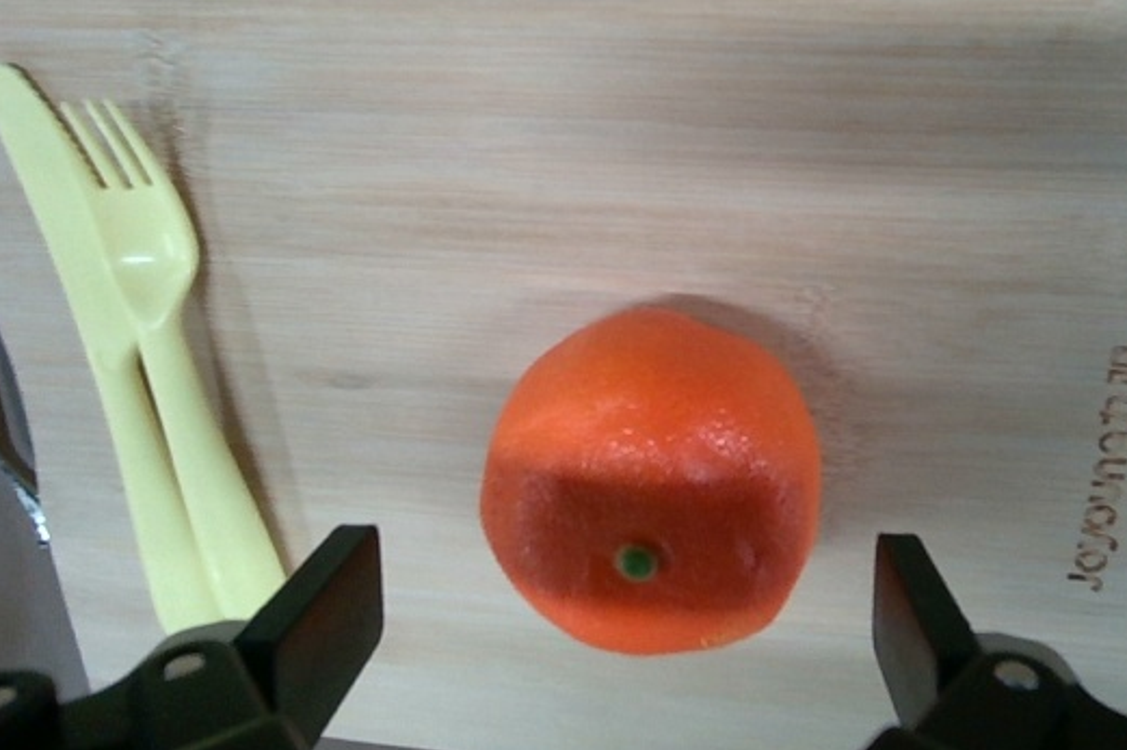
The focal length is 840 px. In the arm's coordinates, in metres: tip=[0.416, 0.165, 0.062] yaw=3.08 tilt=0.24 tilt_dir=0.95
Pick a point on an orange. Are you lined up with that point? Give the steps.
Orange: at (654, 457)
Where the gripper would land: (629, 577)
Offset right in the picture ≈ 0.005 m
Offset up in the picture ≈ 0.025 m
Picture right, in the arm's axes = (cos(yaw), sin(yaw)) = (cos(3.08), sin(3.08)) = (-0.998, 0.062)
Picture up, in the arm's axes = (-sin(yaw), cos(yaw)) = (-0.062, -0.998)
Move = offset right × picture right + offset up × picture up = 0.005 × (-0.998, 0.062) + 0.025 × (-0.062, -0.998) = (-0.007, -0.025) m
Goal = tip + move = (0.416, 0.165) + (-0.007, -0.025) = (0.409, 0.140) m
Distance to move = √((-0.007)² + (-0.025)²) = 0.026 m
Lined up (within 0.02 m)? 0.026 ≥ 0.02, so no
